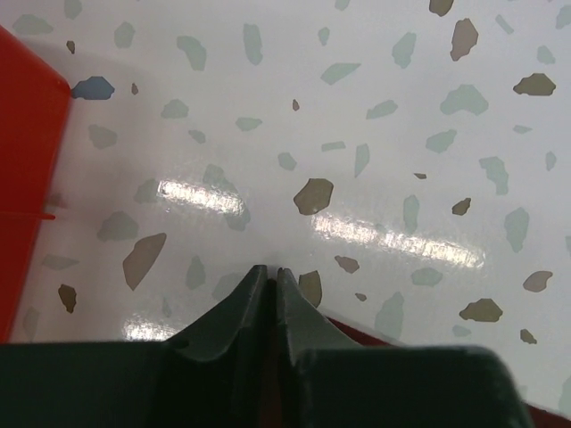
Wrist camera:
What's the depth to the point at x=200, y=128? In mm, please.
154 mm.
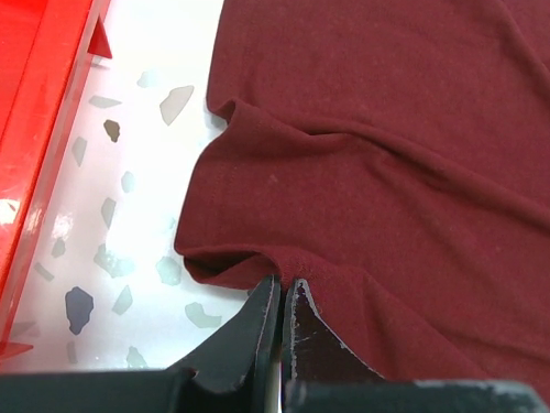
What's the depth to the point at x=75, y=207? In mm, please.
219 mm.
